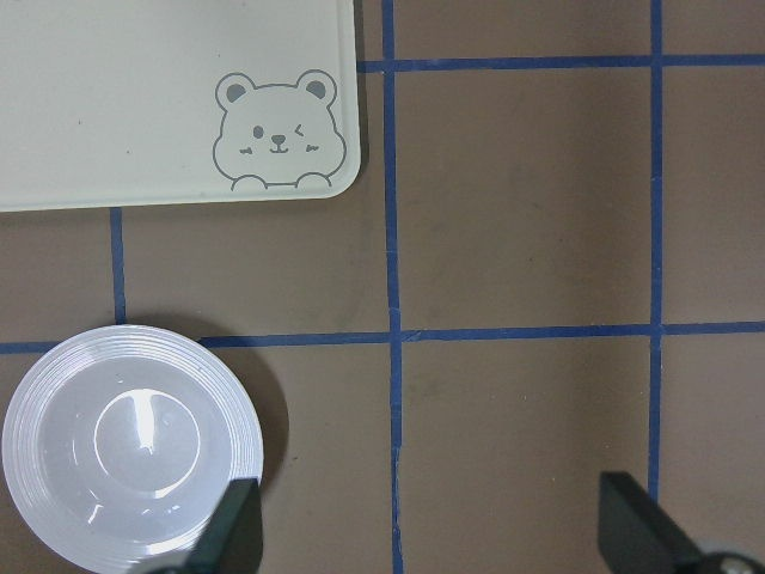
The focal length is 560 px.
Query: how far r the fingers from the white round plate seen at (132, 427)
Use m. Just the number.
Result: 0.426
